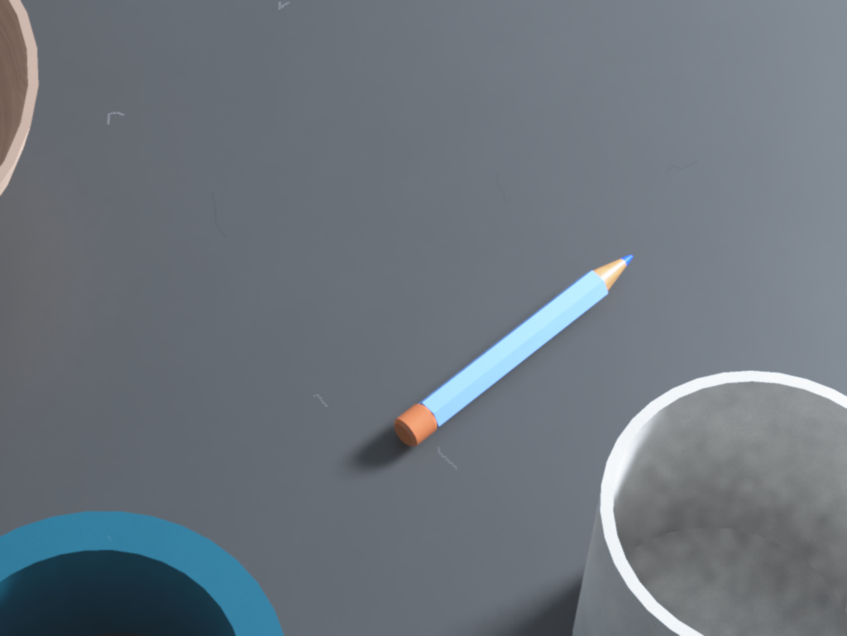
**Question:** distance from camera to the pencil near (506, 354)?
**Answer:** The camera is 0.590m from the pencil near (506, 354).

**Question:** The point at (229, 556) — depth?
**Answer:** That's 0.507m.

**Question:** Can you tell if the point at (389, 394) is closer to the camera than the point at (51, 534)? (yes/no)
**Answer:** no

